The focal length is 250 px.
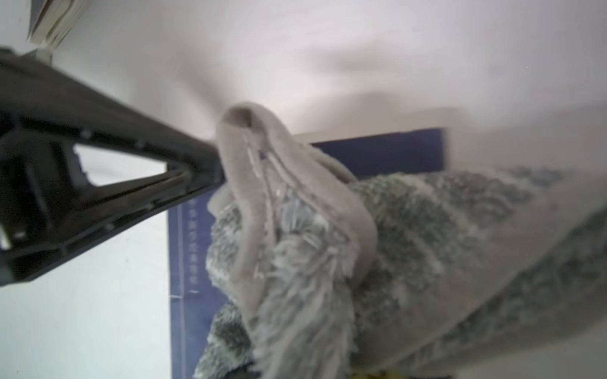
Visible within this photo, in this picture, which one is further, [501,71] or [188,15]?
[188,15]

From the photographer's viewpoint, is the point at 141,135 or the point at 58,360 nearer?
the point at 141,135

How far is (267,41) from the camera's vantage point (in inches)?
3.97

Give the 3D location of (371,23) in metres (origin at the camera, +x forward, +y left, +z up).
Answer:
(0.085, -0.023, 0.054)

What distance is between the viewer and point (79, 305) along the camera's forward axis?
17.9cm

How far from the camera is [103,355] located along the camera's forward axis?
0.553 ft

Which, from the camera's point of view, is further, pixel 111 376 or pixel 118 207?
pixel 111 376

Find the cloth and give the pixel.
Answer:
(360, 252)

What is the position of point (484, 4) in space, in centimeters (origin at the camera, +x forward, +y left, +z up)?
(7.4, -5.3, 5.1)

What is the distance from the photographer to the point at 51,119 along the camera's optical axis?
0.075 m

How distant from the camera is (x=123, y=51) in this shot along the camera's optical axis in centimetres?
14.1

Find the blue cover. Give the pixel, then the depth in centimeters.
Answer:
(189, 267), 12.4 centimeters

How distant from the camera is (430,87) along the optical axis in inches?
3.16

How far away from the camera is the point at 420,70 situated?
0.265 ft

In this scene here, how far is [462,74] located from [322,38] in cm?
4.8

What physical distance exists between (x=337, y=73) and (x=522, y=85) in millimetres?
54

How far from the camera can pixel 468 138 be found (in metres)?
0.078

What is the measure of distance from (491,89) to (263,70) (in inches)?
3.12

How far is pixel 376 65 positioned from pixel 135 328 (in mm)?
185
